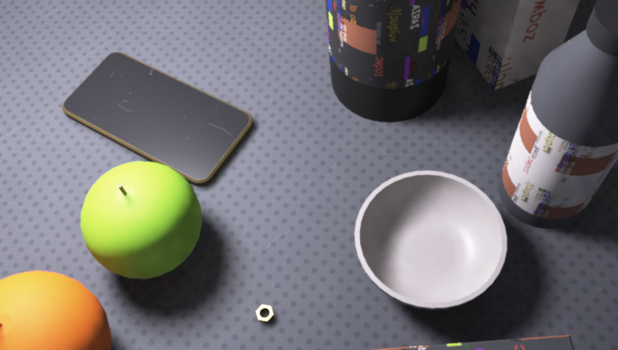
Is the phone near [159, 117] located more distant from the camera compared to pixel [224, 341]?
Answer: yes
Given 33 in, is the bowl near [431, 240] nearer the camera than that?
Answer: yes
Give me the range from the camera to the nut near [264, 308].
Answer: 15.8 in
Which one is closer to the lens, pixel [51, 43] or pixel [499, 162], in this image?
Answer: pixel [499, 162]
